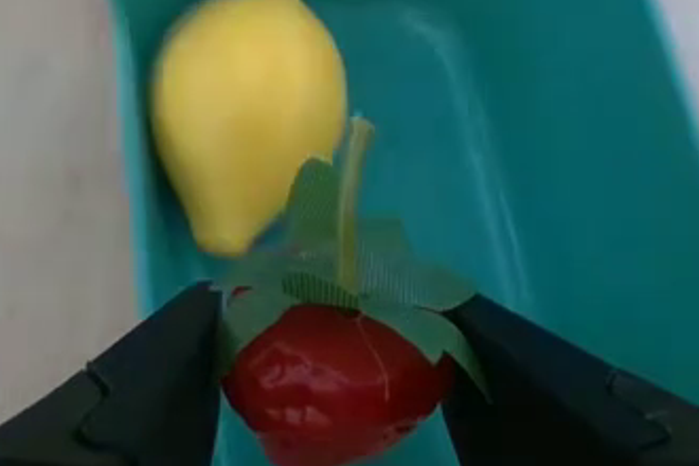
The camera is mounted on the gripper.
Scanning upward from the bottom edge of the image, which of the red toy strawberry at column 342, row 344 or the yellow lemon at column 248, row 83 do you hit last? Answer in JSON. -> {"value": "the yellow lemon"}
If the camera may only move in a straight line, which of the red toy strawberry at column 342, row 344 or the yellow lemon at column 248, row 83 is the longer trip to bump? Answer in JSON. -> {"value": "the yellow lemon"}
